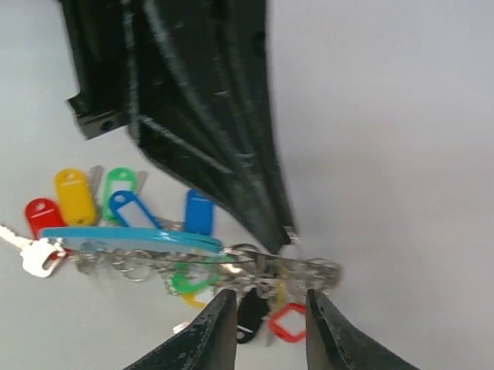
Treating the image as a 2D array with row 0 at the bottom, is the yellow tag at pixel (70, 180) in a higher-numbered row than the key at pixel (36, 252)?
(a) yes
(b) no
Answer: a
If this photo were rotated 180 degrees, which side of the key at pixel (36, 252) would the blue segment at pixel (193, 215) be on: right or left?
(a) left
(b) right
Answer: a
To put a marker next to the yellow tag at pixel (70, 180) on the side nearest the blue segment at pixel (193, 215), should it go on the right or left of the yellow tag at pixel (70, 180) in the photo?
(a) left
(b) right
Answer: b
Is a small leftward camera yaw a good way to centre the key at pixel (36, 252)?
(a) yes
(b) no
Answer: a
